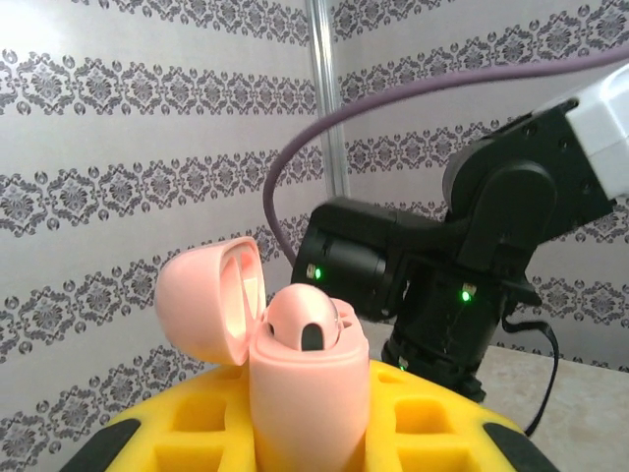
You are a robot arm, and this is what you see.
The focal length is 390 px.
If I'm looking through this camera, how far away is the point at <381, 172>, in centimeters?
Around 79.2 centimeters
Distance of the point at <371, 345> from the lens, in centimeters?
Around 71.1 centimeters
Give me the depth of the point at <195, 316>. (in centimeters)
Around 6.3 centimeters
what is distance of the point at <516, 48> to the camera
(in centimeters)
Around 58.9 centimeters
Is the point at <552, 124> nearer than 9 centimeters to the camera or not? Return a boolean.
False
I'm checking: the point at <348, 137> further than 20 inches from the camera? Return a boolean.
True
